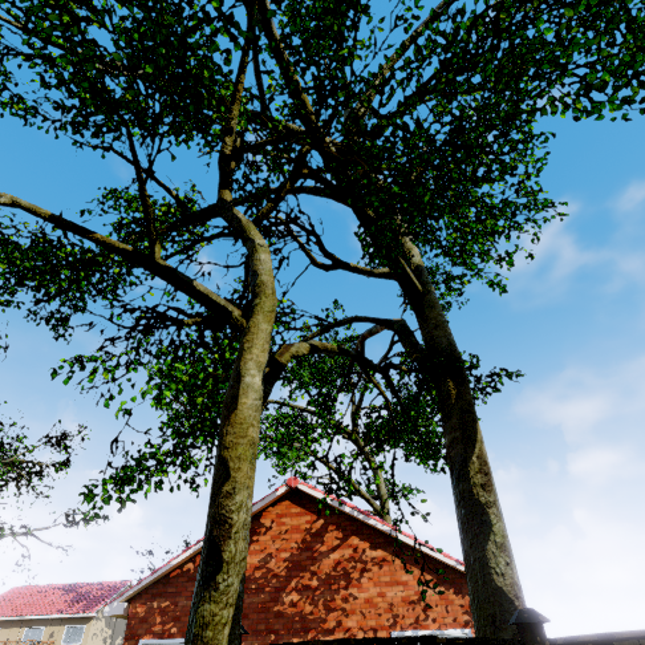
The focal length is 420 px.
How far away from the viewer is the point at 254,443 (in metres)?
4.01

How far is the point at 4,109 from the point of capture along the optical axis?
27.3 ft

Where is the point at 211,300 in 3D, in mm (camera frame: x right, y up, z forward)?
(-1428, 267, 5361)

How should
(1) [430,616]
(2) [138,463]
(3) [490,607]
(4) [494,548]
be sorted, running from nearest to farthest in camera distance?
(2) [138,463]
(3) [490,607]
(4) [494,548]
(1) [430,616]

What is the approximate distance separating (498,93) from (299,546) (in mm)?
12280

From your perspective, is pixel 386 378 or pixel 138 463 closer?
pixel 138 463

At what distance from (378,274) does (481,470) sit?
5.78m

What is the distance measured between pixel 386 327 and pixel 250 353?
26.6 ft

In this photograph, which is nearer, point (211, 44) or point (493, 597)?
point (211, 44)

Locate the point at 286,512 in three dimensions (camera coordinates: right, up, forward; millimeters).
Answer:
(-1181, -6039, 13174)

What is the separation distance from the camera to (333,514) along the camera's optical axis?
42.6 feet

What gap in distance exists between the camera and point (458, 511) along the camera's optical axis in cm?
805

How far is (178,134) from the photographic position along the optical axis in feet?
18.3

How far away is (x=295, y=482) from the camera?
13.4 metres

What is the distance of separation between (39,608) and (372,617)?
4312cm

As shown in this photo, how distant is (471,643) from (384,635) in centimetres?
856

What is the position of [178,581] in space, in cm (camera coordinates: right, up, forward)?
(-434, -781, 1228)

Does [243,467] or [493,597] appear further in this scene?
[493,597]

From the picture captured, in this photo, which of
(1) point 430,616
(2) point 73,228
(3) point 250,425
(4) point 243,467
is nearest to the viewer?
(4) point 243,467

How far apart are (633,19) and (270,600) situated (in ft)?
52.0

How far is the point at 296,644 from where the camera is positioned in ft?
13.7

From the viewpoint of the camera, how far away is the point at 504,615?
678cm

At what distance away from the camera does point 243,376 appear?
4.40 metres
